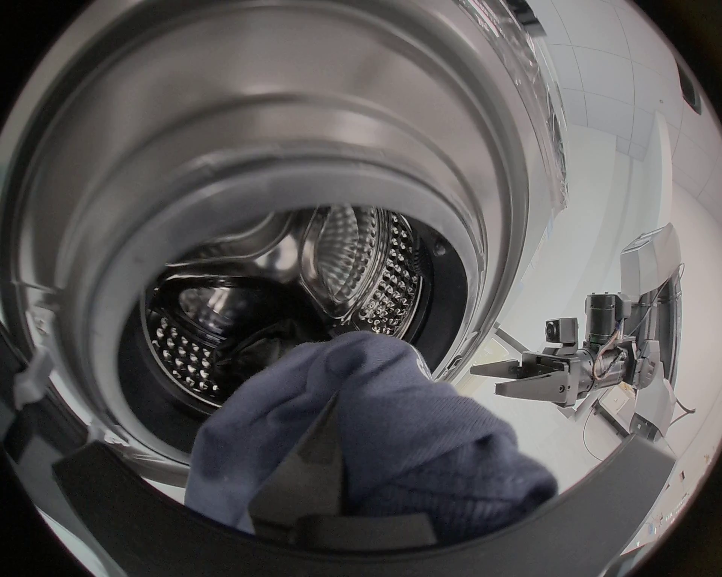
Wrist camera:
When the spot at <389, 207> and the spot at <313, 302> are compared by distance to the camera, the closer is the spot at <389, 207>.
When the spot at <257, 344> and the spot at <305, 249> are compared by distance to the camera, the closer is the spot at <257, 344>.
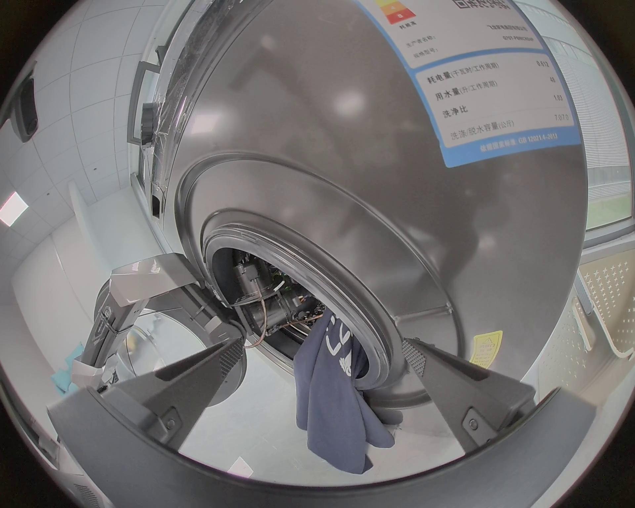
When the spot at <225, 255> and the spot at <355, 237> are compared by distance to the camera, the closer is the spot at <355, 237>.
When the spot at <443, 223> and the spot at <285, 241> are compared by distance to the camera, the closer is the spot at <443, 223>.
